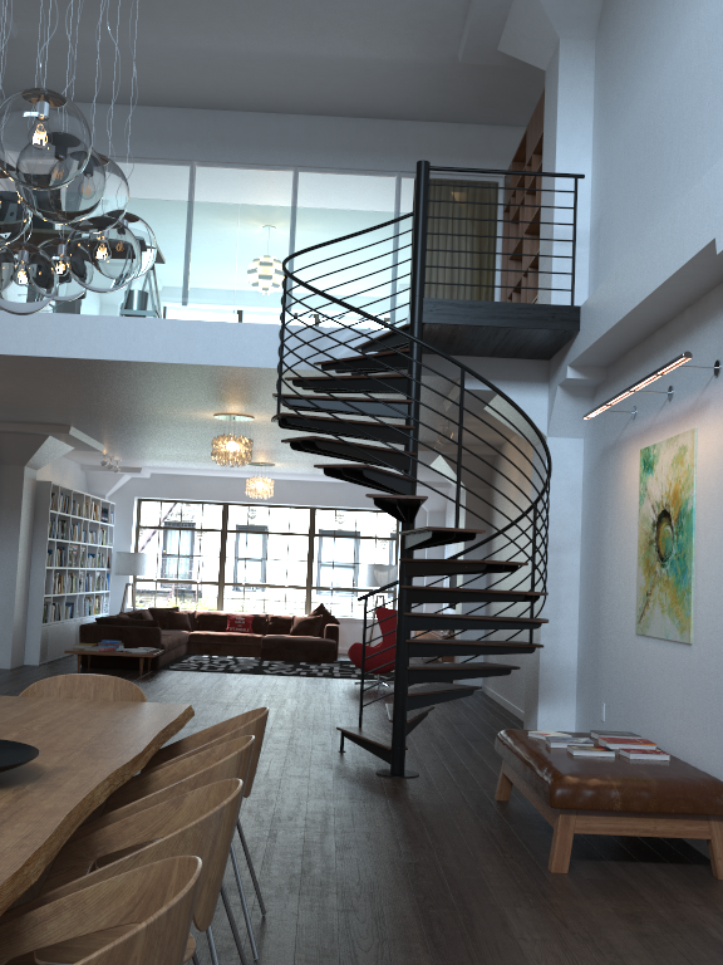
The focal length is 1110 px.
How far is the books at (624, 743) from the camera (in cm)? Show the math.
Endpoints: (597, 743), (655, 745)
Physical size: about 33.3 cm
Size in pixels = sqrt((655 - 597)^2 + (745 - 743)^2) = 58 px
Depth = focal length * physical size / size in pixels = 1110 * 33.3 / 58 = 637.3 cm
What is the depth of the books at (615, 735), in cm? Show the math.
Endpoints: (589, 734), (641, 737)
Physical size: about 31.3 cm
Size in pixels = sqrt((641 - 589)^2 + (737 - 734)^2) = 52 px
Depth = focal length * physical size / size in pixels = 1110 * 31.3 / 52 = 668.1 cm
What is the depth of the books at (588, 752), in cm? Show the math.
Endpoints: (567, 750), (615, 753)
Physical size: about 25.8 cm
Size in pixels = sqrt((615 - 567)^2 + (753 - 750)^2) = 48 px
Depth = focal length * physical size / size in pixels = 1110 * 25.8 / 48 = 596.6 cm
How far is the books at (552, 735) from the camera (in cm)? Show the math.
Endpoints: (528, 734), (571, 736)
Physical size: about 26.0 cm
Size in pixels = sqrt((571 - 528)^2 + (736 - 734)^2) = 43 px
Depth = focal length * physical size / size in pixels = 1110 * 26.0 / 43 = 671.2 cm
